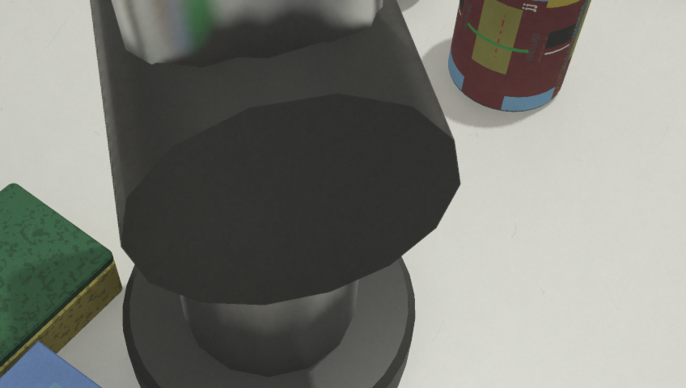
Q: Find the distance between the surface at 397,339 and the camera.
A: 42.8cm
Q: Please compare the surface at 79,276 and the surface at 374,75 and say which is nearer to the camera.
A: The surface at 374,75
Q: Give me the depth of the surface at 522,238.
A: 50.7cm
Q: What's the camera's distance to the surface at 168,339?
A: 42.3cm
Q: When you look at this picture and think about how far things are from the camera, which would you say is nearer, the surface at 163,251 or the surface at 58,364?
A: The surface at 163,251
Q: How far from the surface at 397,339 is the surface at 168,339?
A: 10.7cm
Q: Distance, the surface at 79,276 to the surface at 374,75?
A: 24.1cm
Q: How far from the surface at 163,251 is the surface at 58,364?
A: 15.9cm
